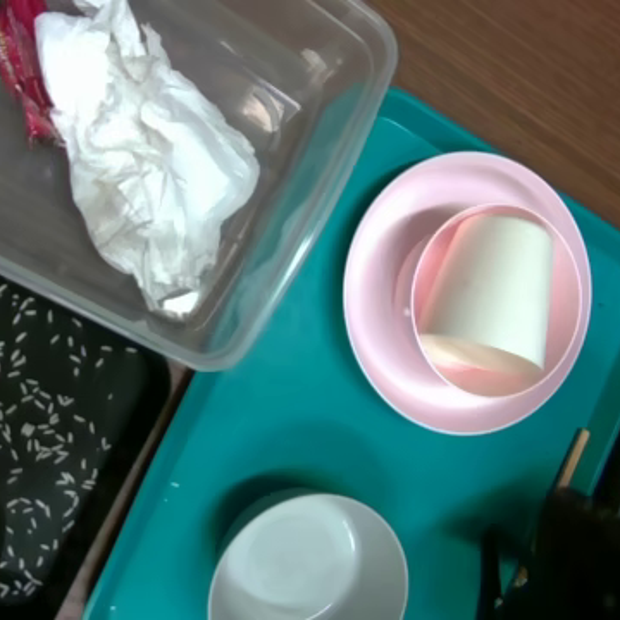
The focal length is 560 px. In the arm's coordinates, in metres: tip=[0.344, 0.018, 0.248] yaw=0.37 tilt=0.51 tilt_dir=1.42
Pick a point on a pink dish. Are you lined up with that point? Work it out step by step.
Pink dish: pixel (460, 181)
Where the gripper would land: (159, 358)
Offset right in the image ≈ 0.198 m
Offset up in the image ≈ 0.117 m
Image right, in the arm's axes = (cos(yaw), sin(yaw)) = (cos(0.37), sin(0.37)) = (0.932, 0.362)
Image up, in the arm's axes = (-sin(yaw), cos(yaw)) = (-0.362, 0.932)
Move = offset right × image right + offset up × image up = 0.198 × (0.932, 0.362) + 0.117 × (-0.362, 0.932) = (0.142, 0.181) m
Goal = tip + move = (0.344, 0.018) + (0.142, 0.181) = (0.486, 0.199) m
Distance to move = √(0.142² + 0.181²) = 0.230 m
Lined up (within 0.02 m)? 0.230 ≥ 0.02, so no
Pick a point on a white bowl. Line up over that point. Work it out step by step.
White bowl: pixel (310, 565)
Where the gripper would land: (159, 358)
Offset right in the image ≈ 0.099 m
Offset up in the image ≈ -0.138 m
Image right, in the arm's axes = (cos(yaw), sin(yaw)) = (cos(0.37), sin(0.37)) = (0.932, 0.362)
Image up, in the arm's axes = (-sin(yaw), cos(yaw)) = (-0.362, 0.932)
Move = offset right × image right + offset up × image up = 0.099 × (0.932, 0.362) + (-0.138) × (-0.362, 0.932) = (0.142, -0.093) m
Goal = tip + move = (0.344, 0.018) + (0.142, -0.093) = (0.486, -0.075) m
Distance to move = √(0.142² + (-0.093)²) = 0.170 m
Lined up to begin with (within 0.02 m)? 0.170 ≥ 0.02, so no
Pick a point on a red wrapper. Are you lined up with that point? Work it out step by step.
Red wrapper: pixel (7, 45)
Where the gripper would land: (159, 358)
Offset right in the image ≈ -0.079 m
Offset up in the image ≈ 0.161 m
Image right, in the arm's axes = (cos(yaw), sin(yaw)) = (cos(0.37), sin(0.37)) = (0.932, 0.362)
Image up, in the arm's axes = (-sin(yaw), cos(yaw)) = (-0.362, 0.932)
Move = offset right × image right + offset up × image up = -0.079 × (0.932, 0.362) + 0.161 × (-0.362, 0.932) = (-0.132, 0.121) m
Goal = tip + move = (0.344, 0.018) + (-0.132, 0.121) = (0.212, 0.139) m
Distance to move = √((-0.132)² + 0.121²) = 0.179 m
Lined up (within 0.02 m)? 0.179 ≥ 0.02, so no
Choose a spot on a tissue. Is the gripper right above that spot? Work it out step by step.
Tissue: pixel (164, 166)
Where the gripper would land: (159, 358)
Offset right in the image ≈ -0.001 m
Offset up in the image ≈ 0.107 m
Image right, in the arm's axes = (cos(yaw), sin(yaw)) = (cos(0.37), sin(0.37)) = (0.932, 0.362)
Image up, in the arm's axes = (-sin(yaw), cos(yaw)) = (-0.362, 0.932)
Move = offset right × image right + offset up × image up = -0.001 × (0.932, 0.362) + 0.107 × (-0.362, 0.932) = (-0.040, 0.099) m
Goal = tip + move = (0.344, 0.018) + (-0.040, 0.099) = (0.304, 0.117) m
Distance to move = √((-0.040)² + 0.099²) = 0.107 m
Lined up (within 0.02 m)? 0.107 ≥ 0.02, so no
